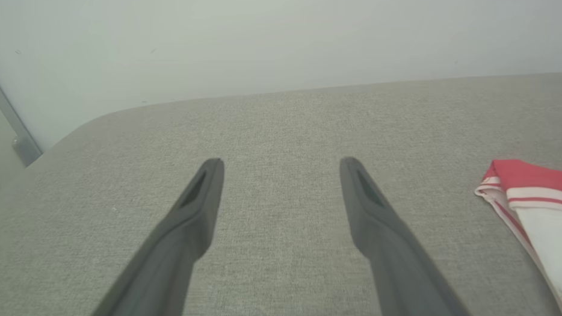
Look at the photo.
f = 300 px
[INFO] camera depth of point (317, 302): 0.186 m.
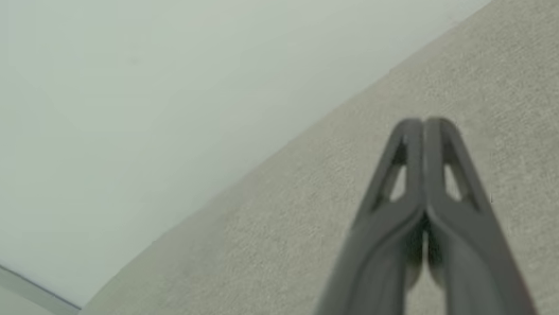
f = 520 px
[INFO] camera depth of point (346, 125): 0.474 m.
